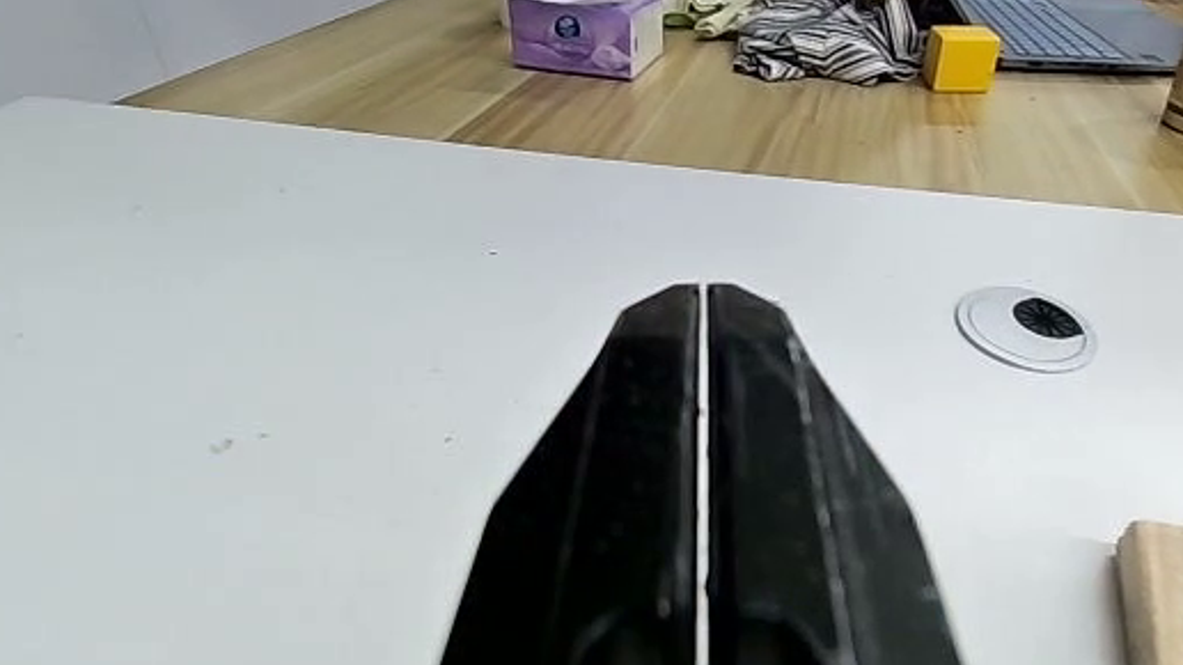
Is a gripper opening of 2.6 cm too small to fit around the yellow block at (964, 56)?
[A] Yes
[B] No
[A]
which way must the yellow block at (964, 56) travel sideways to end up centred in the photo?
[A] right
[B] left
[B]
